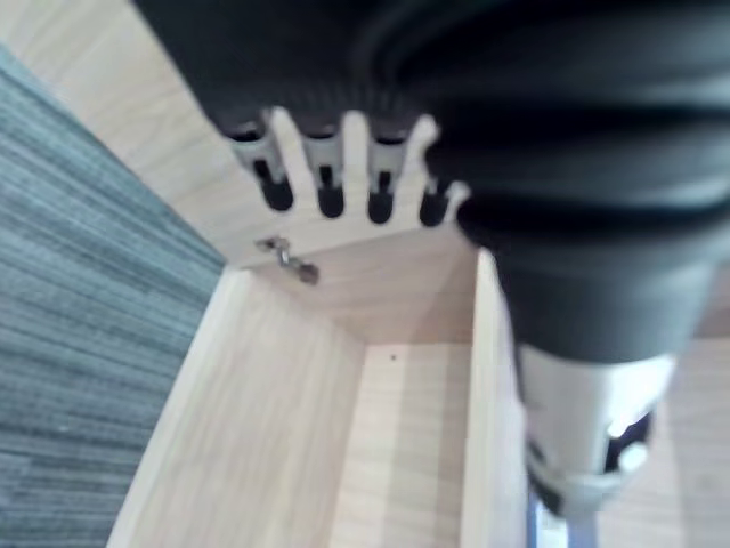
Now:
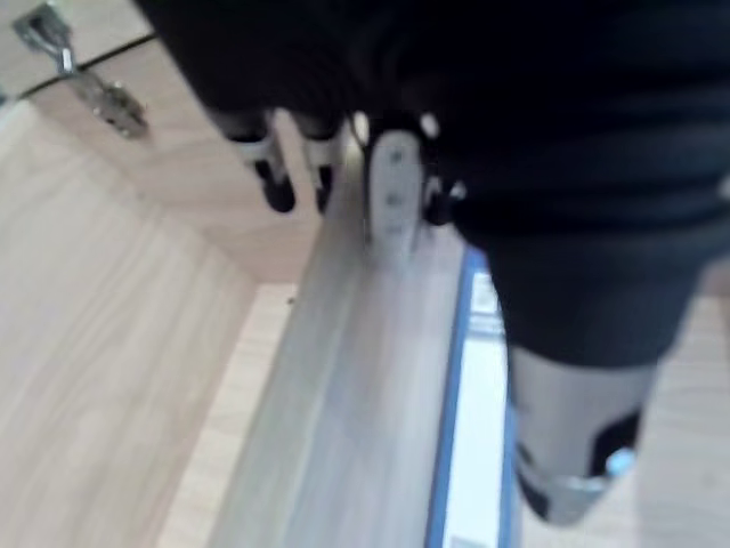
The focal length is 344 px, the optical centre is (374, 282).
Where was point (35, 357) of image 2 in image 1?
[263, 419]
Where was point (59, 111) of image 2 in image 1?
[266, 272]
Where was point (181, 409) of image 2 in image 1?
[333, 446]
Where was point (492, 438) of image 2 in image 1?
hidden
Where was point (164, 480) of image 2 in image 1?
[328, 497]
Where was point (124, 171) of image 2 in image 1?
[294, 295]
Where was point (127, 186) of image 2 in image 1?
[294, 303]
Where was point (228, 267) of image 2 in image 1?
[348, 340]
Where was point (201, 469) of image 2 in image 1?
[351, 489]
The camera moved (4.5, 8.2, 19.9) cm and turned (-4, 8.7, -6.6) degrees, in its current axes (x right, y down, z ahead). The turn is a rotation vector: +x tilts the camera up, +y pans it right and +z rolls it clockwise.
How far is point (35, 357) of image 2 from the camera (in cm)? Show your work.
Match in image 1: (263, 419)
Lens distortion: small
With the camera's turn undone = (263, 419) rotated by (4, -8.7, 6.6) degrees = (191, 383)
Parallax in x = 191 − 35 = 156 px
Pixels from centre = 191 − 374 = -183 px
Depth = (focal length × move right − pixels from centre × move ahead) / parallax = (344 × 4.5 − (-183) × 19.9) / 156 = (1548 − (-3641.7)) / 156 = 5189.7 / 156 = 33.3 cm
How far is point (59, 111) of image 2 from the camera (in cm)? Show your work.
Match in image 1: (266, 272)
Lens distortion: small
With the camera's turn undone = (266, 272) rotated by (4, -8.7, 6.6) degrees = (208, 230)
Parallax in x = 208 − 59 = 149 px
Pixels from centre = 208 − 374 = -166 px
Depth = (focal length × move right − pixels from centre × move ahead) / parallax = (344 × 4.5 − (-166) × 19.9) / 149 = (1548 − (-3303.4)) / 149 = 4851.4 / 149 = 32.6 cm
